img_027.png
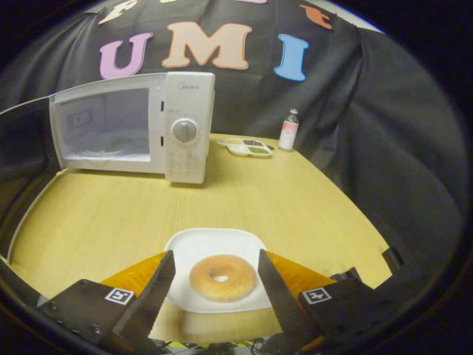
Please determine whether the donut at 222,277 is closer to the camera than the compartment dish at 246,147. Yes
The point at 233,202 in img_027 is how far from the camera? The point at 233,202 in img_027 sits about 12.7 in away.
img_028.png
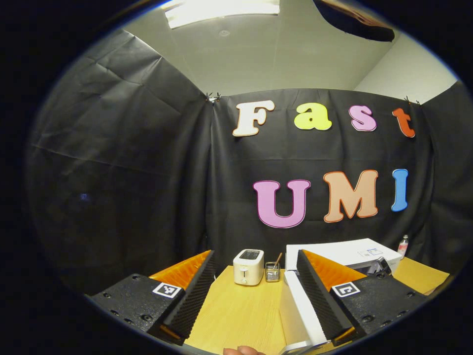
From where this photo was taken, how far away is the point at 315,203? The camera is 29.3 in from the point at 315,203.
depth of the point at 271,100 Roughly 38.6 in.
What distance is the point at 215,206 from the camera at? 36.9 in, roughly.
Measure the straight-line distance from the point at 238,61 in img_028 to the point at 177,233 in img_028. My estimate is 90.6 in.
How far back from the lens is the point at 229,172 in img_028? Depth: 37.9 in.
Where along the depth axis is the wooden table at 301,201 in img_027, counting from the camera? Close to 14.0 in.
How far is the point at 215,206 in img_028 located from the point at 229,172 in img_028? Best guess: 9.9 in.
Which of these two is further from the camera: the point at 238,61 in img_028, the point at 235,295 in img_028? It would be the point at 238,61 in img_028.
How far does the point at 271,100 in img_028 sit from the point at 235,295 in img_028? Roughly 51.8 in.
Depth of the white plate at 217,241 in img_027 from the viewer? 9.1 in or so.
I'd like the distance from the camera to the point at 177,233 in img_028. I'd say 28.2 in.
